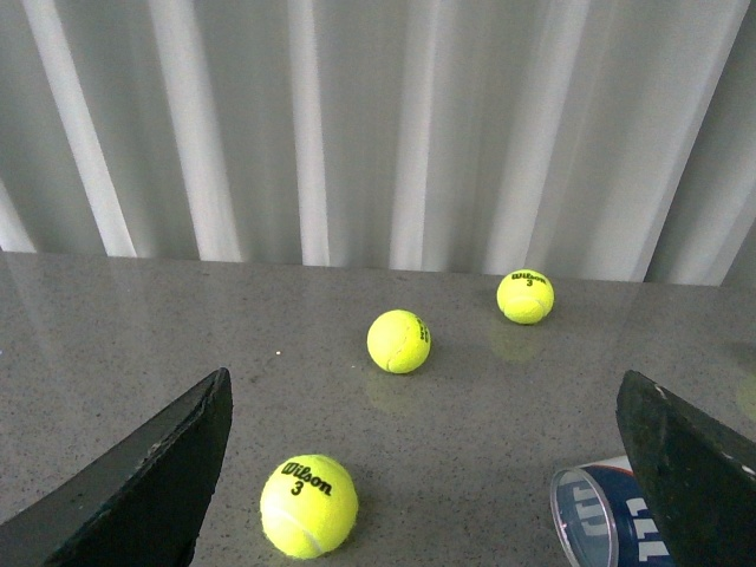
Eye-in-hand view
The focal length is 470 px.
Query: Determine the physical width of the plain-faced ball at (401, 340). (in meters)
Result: Looks like 0.067 m.
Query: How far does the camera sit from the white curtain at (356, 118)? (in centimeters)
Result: Somewhere near 60.9 cm.
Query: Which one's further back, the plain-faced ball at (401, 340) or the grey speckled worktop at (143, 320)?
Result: That would be the grey speckled worktop.
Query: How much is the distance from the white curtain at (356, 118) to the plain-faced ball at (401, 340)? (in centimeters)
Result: Around 30.6 cm, point to point.
